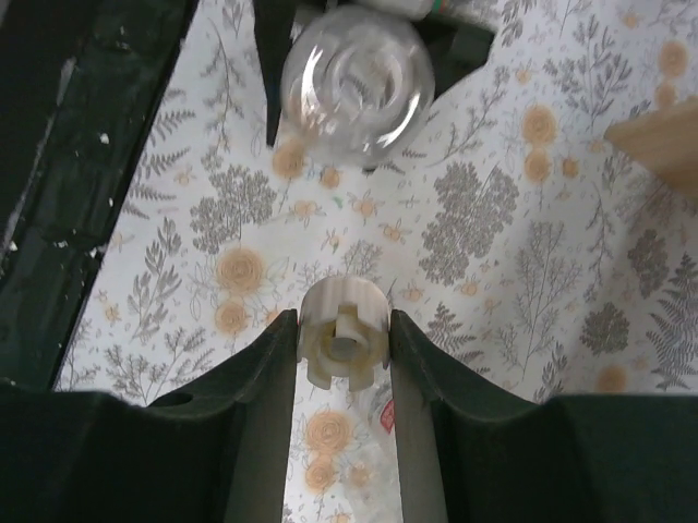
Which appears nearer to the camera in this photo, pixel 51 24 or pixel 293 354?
pixel 293 354

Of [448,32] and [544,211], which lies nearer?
[448,32]

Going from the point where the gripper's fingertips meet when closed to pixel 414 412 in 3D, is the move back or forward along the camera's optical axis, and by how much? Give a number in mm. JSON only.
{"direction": "back", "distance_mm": 58}

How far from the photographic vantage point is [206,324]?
0.374 meters

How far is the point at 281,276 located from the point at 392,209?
0.119 m

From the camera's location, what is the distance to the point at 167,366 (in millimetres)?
369

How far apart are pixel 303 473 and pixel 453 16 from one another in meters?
0.382

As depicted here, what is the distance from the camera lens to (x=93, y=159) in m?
0.350

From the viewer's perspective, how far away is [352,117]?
0.591 ft

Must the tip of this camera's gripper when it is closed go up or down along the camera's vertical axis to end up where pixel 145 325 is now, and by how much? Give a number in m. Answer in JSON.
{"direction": "down", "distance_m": 0.031}

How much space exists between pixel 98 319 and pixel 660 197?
0.576 meters

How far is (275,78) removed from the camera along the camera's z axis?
9.63 inches

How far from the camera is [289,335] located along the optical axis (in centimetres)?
12.2

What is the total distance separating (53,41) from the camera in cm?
33.7

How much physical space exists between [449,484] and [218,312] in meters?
0.339

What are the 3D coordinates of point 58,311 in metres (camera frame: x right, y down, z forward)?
(-0.241, 0.037, 0.351)

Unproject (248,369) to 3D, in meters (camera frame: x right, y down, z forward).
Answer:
(-0.022, 0.022, 0.092)

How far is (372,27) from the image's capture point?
0.557 ft

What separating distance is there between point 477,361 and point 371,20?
346 millimetres

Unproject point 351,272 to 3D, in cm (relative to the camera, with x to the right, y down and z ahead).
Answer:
(0.2, 0.6, 39.8)

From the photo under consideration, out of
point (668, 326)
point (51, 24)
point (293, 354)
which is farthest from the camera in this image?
point (668, 326)

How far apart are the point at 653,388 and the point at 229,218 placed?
1.623 feet

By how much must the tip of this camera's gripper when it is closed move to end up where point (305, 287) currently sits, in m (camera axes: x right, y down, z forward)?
(-0.038, 0.000, 0.241)

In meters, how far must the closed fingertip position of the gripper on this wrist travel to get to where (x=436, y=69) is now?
0.151

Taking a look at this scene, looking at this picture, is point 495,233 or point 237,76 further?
point 495,233

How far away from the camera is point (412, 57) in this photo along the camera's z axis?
0.174 m

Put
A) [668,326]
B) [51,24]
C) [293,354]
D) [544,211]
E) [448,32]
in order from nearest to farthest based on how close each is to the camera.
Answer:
[293,354], [448,32], [51,24], [544,211], [668,326]
